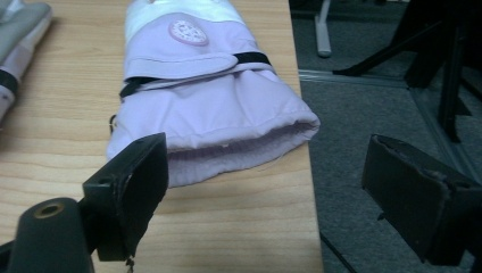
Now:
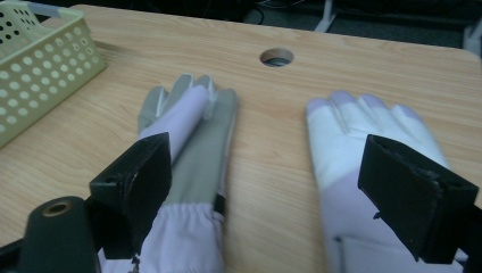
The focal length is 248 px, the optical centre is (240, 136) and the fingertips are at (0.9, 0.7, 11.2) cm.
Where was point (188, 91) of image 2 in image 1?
out of view
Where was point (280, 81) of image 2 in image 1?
[109, 3]
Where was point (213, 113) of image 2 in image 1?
[12, 17]
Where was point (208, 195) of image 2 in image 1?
out of view
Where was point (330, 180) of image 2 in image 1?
[132, 35]
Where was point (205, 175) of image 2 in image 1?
out of view
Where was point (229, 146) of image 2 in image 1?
[33, 44]
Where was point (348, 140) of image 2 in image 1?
[153, 5]
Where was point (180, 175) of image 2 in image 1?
out of view
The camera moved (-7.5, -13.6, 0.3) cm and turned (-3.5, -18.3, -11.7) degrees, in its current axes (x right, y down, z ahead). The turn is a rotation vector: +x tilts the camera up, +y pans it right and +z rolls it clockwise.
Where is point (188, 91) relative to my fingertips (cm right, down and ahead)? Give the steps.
Match in image 1: out of view, so can't triangulate
Depth ≈ 25.5 cm
Right of the camera = (x − centre x) × depth ÷ focal length = (188 − 240) × 25.5 ÷ 248 = -5.3 cm
Down from the camera = (y − centre y) × depth ÷ focal length = (91 − 136) × 25.5 ÷ 248 = -4.6 cm
Offset = (right, down, depth) − fingertips = (-5.3, -4.6, 25.5) − (0.9, 0.7, 11.2) = (-6.2, -5.3, 14.3) cm
Is that point where the fingertips would close? no
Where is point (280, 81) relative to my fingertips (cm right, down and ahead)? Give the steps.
Match in image 1: (109, 3)
Lens distortion: small
With the camera's turn undone = (109, 3) rotated by (3.5, 18.3, 11.7) degrees = (223, -19)
Disparity in y = -19 − 81 = -100 px
Pixels from centre = -19 − 136 = -155 px
Depth = (focal length × move down − pixels from centre × move ahead) ÷ disparity = (248 × (-13.6) − (-155) × 0.3) ÷ (-100) = (-3372.8 − (-46.5)) ÷ (-100) = -3326.3 ÷ (-100) = 33.3 cm
Right of the camera = (x − centre x) × depth ÷ focal length = (280 − 240) × 33.3 ÷ 248 = 5.4 cm
Down from the camera = (y − centre y) × depth ÷ focal length = (81 − 136) × 33.3 ÷ 248 = -7.4 cm
Offset = (right, down, depth) − fingertips = (5.4, -7.4, 33.3) − (0.9, 0.7, 11.2) = (4.5, -8.1, 22.1) cm
Is that point where the fingertips would close? no
